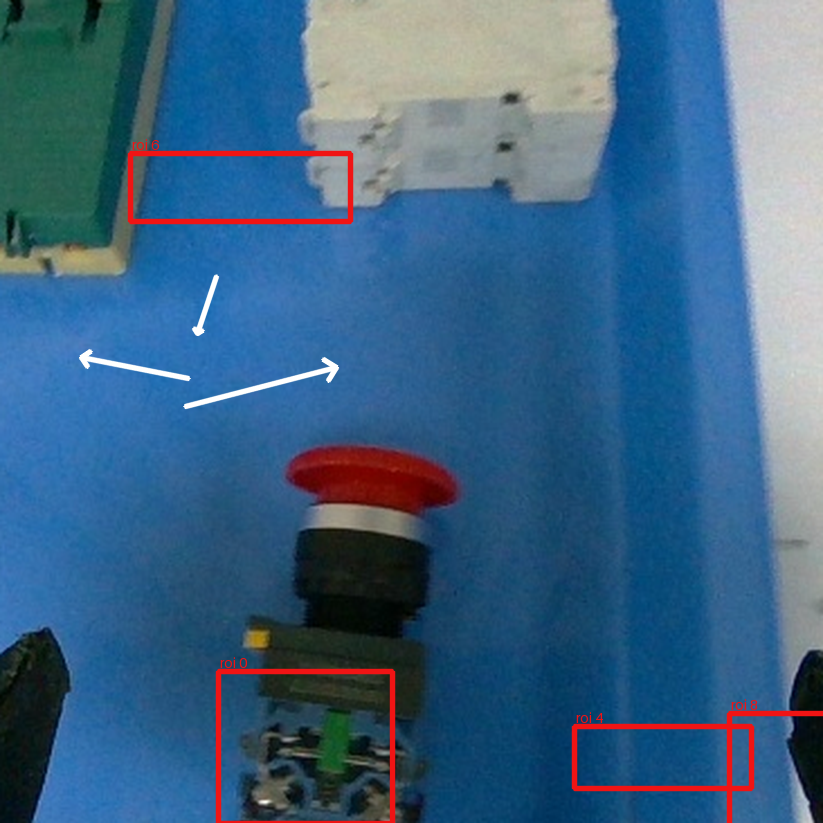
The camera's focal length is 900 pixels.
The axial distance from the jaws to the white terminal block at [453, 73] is sixteen centimetres.
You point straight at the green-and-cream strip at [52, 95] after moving eight centimetres to the left and three centimetres up.
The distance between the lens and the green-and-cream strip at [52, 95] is twenty-three centimetres.
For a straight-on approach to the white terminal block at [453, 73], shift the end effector two centimetres to the right and four centimetres up.
